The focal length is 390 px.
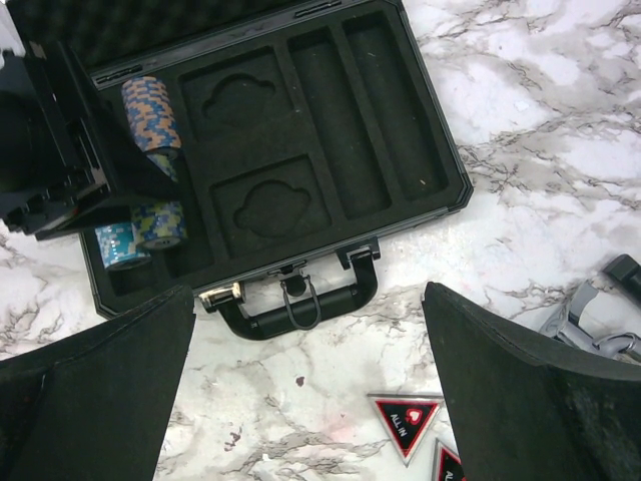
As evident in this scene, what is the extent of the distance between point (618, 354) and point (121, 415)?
1.313 feet

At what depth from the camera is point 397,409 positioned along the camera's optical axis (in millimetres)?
355

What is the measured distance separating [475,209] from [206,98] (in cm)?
27.3

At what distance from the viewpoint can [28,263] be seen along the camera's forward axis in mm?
392

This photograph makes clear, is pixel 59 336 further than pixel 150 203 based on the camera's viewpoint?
Yes

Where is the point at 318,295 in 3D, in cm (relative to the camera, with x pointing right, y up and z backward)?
(-0.4, -4.7, -35.5)

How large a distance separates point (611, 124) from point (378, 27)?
0.247 m

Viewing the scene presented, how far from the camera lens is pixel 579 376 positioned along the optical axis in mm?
60

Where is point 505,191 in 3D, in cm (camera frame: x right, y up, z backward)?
(17.6, 5.0, -37.8)

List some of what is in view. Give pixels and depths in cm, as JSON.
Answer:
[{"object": "black briefcase", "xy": [381, 111], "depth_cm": 35.7}]

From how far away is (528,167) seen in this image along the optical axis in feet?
1.245

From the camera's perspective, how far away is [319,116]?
357mm

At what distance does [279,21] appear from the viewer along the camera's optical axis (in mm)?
353

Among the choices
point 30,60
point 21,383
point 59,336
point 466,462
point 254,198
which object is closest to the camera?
point 21,383

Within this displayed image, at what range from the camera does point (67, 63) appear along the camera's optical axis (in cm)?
23.0

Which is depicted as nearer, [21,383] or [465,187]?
[21,383]

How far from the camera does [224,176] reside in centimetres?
33.6

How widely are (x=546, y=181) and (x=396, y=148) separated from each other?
6.09 inches
